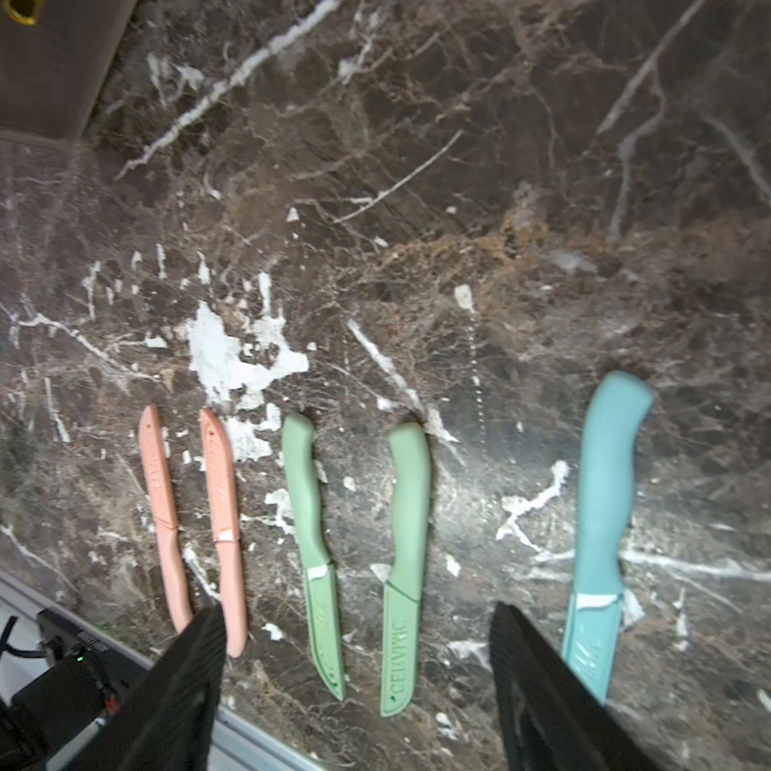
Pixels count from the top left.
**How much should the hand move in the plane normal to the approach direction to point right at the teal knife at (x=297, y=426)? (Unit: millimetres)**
Move 33 millimetres to the left and 35 millimetres down.

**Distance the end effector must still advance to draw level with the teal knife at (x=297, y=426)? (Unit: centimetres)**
Around 14 centimetres forward.

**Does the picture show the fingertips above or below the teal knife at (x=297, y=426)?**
The fingertips appear below the teal knife at (x=297, y=426) in the picture.

